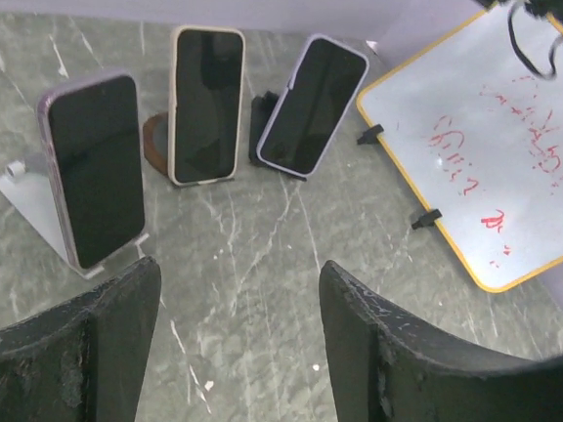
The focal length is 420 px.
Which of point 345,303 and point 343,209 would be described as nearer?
point 345,303

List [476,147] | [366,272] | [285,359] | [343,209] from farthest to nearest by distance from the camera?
1. [476,147]
2. [343,209]
3. [366,272]
4. [285,359]

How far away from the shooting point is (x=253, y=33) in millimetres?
666

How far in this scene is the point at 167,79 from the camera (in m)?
0.514

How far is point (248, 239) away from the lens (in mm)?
450

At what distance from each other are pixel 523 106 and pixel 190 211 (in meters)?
0.472

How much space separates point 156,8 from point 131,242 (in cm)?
34.7

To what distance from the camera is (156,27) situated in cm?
55.6

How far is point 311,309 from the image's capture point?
444 mm

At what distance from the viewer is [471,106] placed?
611 mm

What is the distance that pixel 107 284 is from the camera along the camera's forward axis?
111 mm

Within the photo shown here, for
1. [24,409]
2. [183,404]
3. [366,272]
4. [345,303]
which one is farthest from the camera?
[366,272]

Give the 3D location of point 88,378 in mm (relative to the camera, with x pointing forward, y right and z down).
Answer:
(83, -40, 34)

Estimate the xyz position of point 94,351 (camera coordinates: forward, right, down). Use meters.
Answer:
(0.086, -0.040, 0.030)

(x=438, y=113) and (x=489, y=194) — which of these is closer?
(x=489, y=194)

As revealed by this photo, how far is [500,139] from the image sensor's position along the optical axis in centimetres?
59.2

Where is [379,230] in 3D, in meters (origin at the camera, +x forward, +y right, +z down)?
(0.568, 0.129, 0.025)

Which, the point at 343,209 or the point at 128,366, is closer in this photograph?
the point at 128,366

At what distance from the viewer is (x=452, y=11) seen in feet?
2.564

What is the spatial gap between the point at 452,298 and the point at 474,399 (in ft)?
1.857

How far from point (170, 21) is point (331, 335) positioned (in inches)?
22.35

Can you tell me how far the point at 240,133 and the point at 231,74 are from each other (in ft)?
0.419

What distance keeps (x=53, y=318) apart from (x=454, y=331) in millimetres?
540
